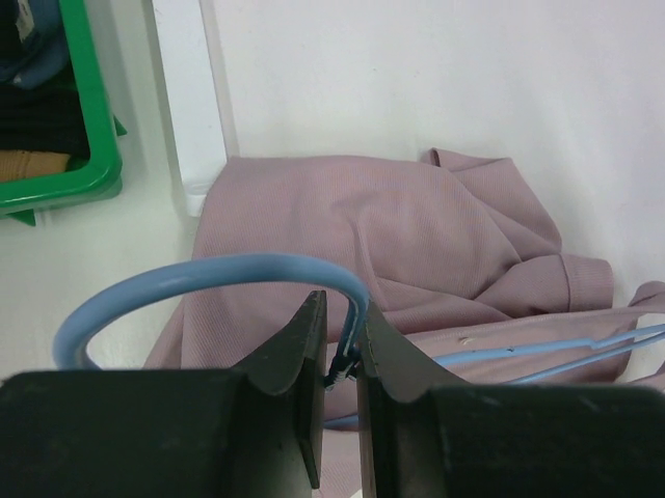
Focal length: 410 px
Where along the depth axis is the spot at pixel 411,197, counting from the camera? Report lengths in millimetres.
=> 250 mm.
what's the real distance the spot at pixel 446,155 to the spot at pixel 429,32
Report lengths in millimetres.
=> 105 mm.
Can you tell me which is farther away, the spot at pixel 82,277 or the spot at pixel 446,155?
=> The spot at pixel 446,155.
